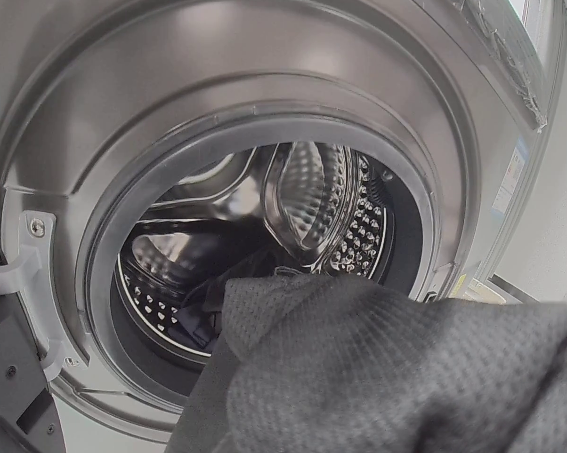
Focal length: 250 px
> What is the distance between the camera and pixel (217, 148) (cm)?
12.1 cm
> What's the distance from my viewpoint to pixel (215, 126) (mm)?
117 mm
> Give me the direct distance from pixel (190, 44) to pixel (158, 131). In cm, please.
4.4 cm
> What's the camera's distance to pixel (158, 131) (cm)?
11.2 cm
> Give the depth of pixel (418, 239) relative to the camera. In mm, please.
217 mm
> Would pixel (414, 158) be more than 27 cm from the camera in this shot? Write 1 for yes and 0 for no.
0
